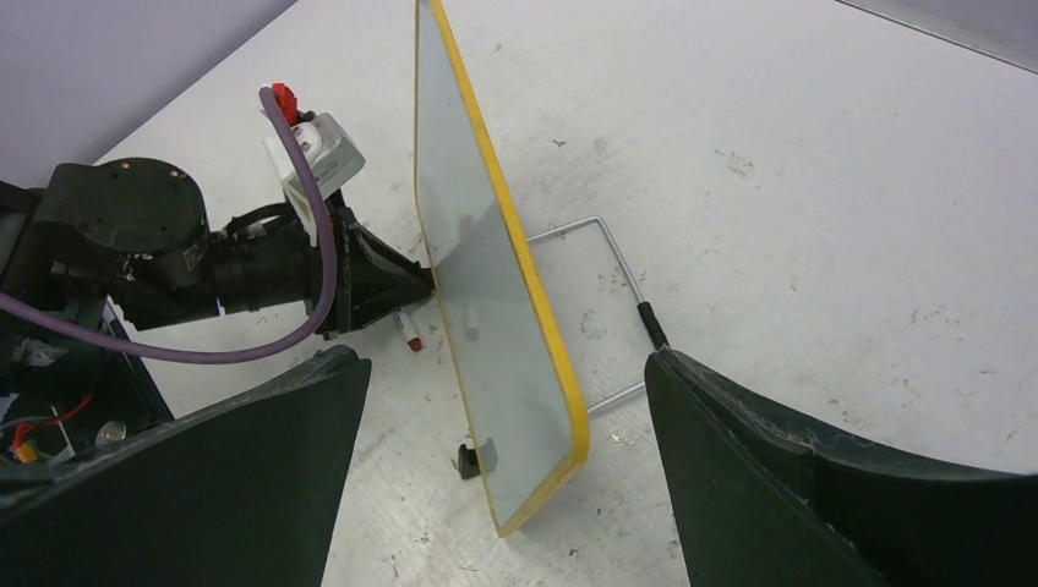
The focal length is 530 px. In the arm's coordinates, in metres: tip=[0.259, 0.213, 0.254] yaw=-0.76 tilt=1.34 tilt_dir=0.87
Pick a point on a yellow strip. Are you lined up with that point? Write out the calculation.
Yellow strip: pixel (574, 459)
Spot straight below the gripper: (543, 411)
Gap right in the image ≈ 0.012 m
Gap up in the image ≈ -0.019 m
Image right, in the arm's axes = (cos(yaw), sin(yaw)) = (cos(-0.76), sin(-0.76)) = (0.725, -0.689)
Image up, in the arm's axes = (-sin(yaw), cos(yaw)) = (0.689, 0.725)
Move = gap right × image right + gap up × image up = 0.012 × (0.725, -0.689) + (-0.019) × (0.689, 0.725) = (-0.004, -0.022) m
New position = tip + move = (0.259, 0.213) + (-0.004, -0.022) = (0.255, 0.191) m
Length of the move = √((-0.004)² + (-0.022)²) = 0.022 m
Lined up (within 0.02 m)? 0.022 ≥ 0.02, so no
